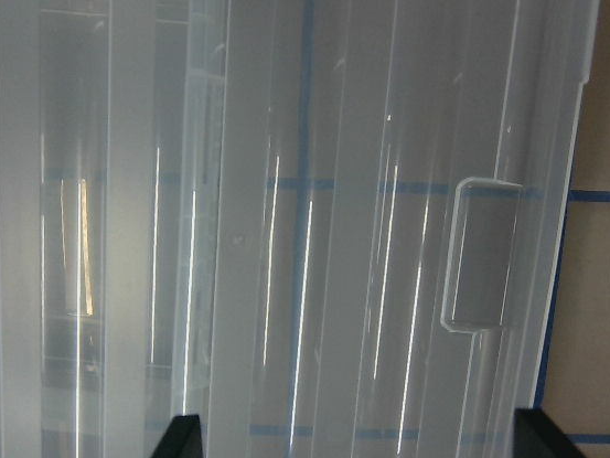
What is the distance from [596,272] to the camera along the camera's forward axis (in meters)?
0.47

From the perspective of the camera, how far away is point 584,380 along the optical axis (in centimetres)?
49.0

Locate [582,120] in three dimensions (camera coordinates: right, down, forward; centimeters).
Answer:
(24.7, -9.6, 45.2)

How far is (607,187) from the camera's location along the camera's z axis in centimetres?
46.1

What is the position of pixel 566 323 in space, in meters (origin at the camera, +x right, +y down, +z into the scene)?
(0.249, 0.090, 0.481)

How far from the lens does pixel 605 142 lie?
17.90 inches

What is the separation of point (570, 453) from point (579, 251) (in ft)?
1.33

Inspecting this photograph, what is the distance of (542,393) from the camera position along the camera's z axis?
0.49 metres

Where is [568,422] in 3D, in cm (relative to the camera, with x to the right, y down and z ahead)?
(26.0, 19.1, 49.7)

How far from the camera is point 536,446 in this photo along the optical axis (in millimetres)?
127

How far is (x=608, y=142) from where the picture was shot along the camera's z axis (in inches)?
17.90

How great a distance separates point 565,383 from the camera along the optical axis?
0.49m

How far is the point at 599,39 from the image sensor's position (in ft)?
1.45
